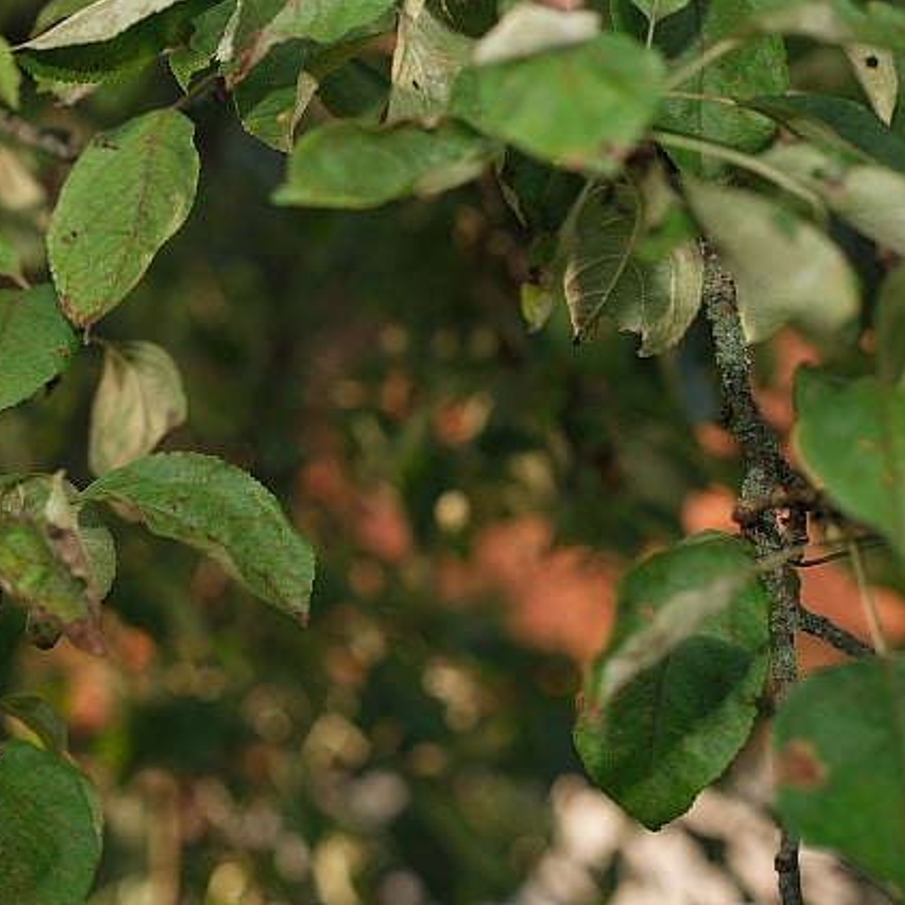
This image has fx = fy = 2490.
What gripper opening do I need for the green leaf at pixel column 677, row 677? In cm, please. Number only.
4.7
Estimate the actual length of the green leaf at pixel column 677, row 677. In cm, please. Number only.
8.7
